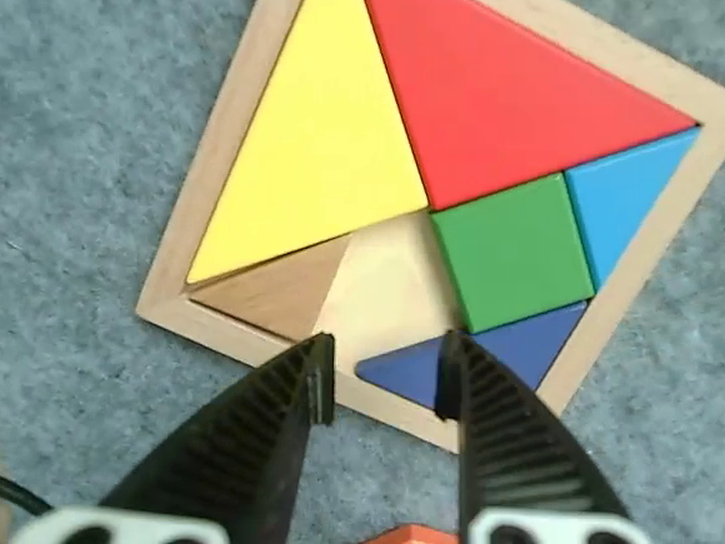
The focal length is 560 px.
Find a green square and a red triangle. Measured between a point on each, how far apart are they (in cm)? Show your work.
Green square: at (511, 244), depth ≈ 14.4 cm
Red triangle: at (503, 111), depth ≈ 13.6 cm
Gap across the image ≈ 3.2 cm
Depth gap = 14.4 − 13.6 = 0.8 cm
Total distance = √(gap across the image² + depth gap²) = √(3.2² + 0.8²) = 3.3 cm
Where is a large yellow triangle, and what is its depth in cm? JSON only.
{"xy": [325, 169], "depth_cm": 14.1}
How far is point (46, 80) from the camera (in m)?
0.14
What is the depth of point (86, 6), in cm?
14.0
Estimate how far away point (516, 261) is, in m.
0.15
